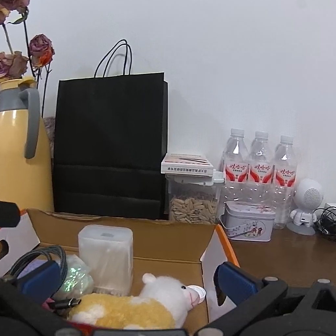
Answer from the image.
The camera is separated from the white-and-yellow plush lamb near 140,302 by 7.4 inches.
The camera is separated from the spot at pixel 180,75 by 22.7 inches.
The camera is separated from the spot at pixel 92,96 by 19.6 inches.
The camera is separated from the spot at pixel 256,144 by 22.1 inches.
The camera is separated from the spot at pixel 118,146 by 19.6 inches.
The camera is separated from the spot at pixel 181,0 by 21.5 inches.
